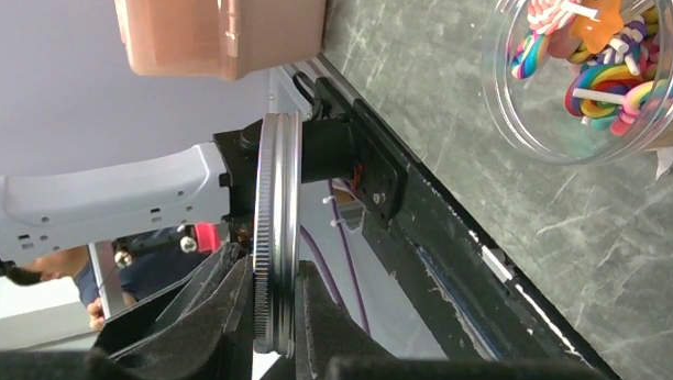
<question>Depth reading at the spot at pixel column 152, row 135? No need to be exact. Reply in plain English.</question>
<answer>Its depth is about 731mm.</answer>
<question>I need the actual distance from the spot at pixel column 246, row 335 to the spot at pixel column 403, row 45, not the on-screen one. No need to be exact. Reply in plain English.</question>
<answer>roughly 343mm</answer>
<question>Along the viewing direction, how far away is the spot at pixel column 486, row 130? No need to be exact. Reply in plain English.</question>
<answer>Roughly 326mm.</answer>
